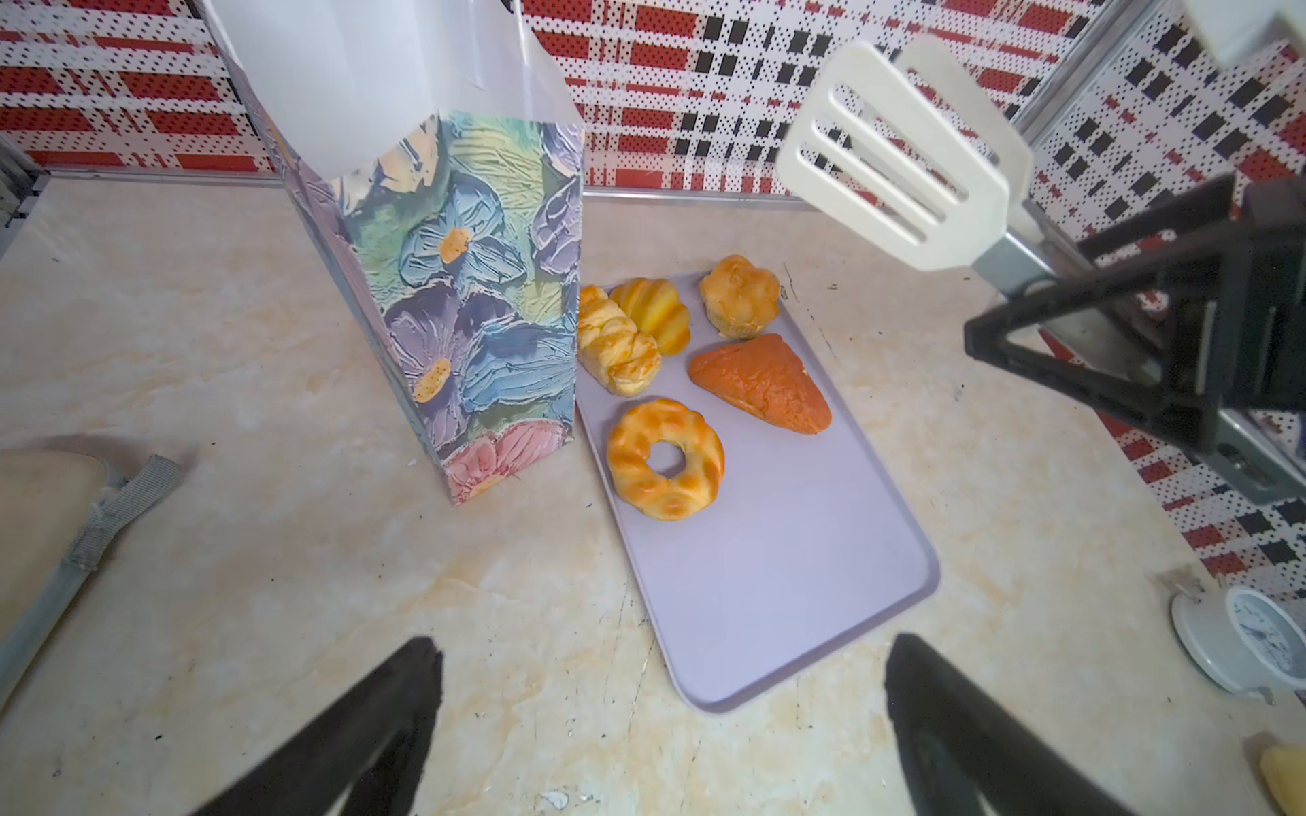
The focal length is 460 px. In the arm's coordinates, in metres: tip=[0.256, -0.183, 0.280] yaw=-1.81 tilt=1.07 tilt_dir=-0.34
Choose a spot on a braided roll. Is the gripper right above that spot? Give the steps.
Braided roll: pixel (617, 341)
Where the gripper would land: (581, 716)
Error right in the image ≈ 0.004 m
Error up in the image ≈ 0.269 m
Image right, in the arm's axes = (cos(yaw), sin(yaw)) = (cos(-1.81), sin(-1.81)) = (-0.237, -0.972)
Image up, in the arm's axes = (-sin(yaw), cos(yaw)) = (0.972, -0.237)
Move = error right · image right + error up · image up = 0.004 · (-0.237, -0.972) + 0.269 · (0.972, -0.237) = (0.261, -0.068) m
Target = tip + move = (0.256, -0.183) + (0.261, -0.068) = (0.517, -0.251) m
Length of the move = √(0.261² + (-0.068)²) = 0.270 m
Lined up (within 0.02 m)? 0.270 ≥ 0.02, so no
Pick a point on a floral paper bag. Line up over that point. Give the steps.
Floral paper bag: pixel (460, 297)
Where the gripper would land: (581, 716)
Error right in the image ≈ -0.083 m
Error up in the image ≈ 0.151 m
Image right, in the arm's axes = (cos(yaw), sin(yaw)) = (cos(-1.81), sin(-1.81)) = (-0.237, -0.972)
Image up, in the arm's axes = (-sin(yaw), cos(yaw)) = (0.972, -0.237)
Move = error right · image right + error up · image up = -0.083 · (-0.237, -0.972) + 0.151 · (0.972, -0.237) = (0.166, 0.045) m
Target = tip + move = (0.256, -0.183) + (0.166, 0.045) = (0.422, -0.138) m
Length of the move = √(0.166² + 0.045²) = 0.172 m
Lined up before the move (within 0.02 m)? 0.172 ≥ 0.02, so no
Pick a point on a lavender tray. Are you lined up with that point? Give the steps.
Lavender tray: pixel (777, 552)
Where the gripper would land: (581, 716)
Error right in the image ≈ 0.157 m
Error up in the image ≈ 0.112 m
Image right, in the arm's axes = (cos(yaw), sin(yaw)) = (cos(-1.81), sin(-1.81)) = (-0.237, -0.972)
Image up, in the arm's axes = (-sin(yaw), cos(yaw)) = (0.972, -0.237)
Move = error right · image right + error up · image up = 0.157 · (-0.237, -0.972) + 0.112 · (0.972, -0.237) = (0.072, -0.179) m
Target = tip + move = (0.256, -0.183) + (0.072, -0.179) = (0.328, -0.362) m
Length of the move = √(0.072² + (-0.179)²) = 0.193 m
Lined up (within 0.02 m)? 0.193 ≥ 0.02, so no
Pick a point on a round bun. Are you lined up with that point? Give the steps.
Round bun: pixel (739, 294)
Where the gripper would land: (581, 716)
Error right in the image ≈ 0.128 m
Error up in the image ≈ 0.347 m
Image right, in the arm's axes = (cos(yaw), sin(yaw)) = (cos(-1.81), sin(-1.81)) = (-0.237, -0.972)
Image up, in the arm's axes = (-sin(yaw), cos(yaw)) = (0.972, -0.237)
Move = error right · image right + error up · image up = 0.128 · (-0.237, -0.972) + 0.347 · (0.972, -0.237) = (0.307, -0.207) m
Target = tip + move = (0.256, -0.183) + (0.307, -0.207) = (0.563, -0.390) m
Length of the move = √(0.307² + (-0.207)²) = 0.370 m
Lined up (within 0.02 m)? 0.370 ≥ 0.02, so no
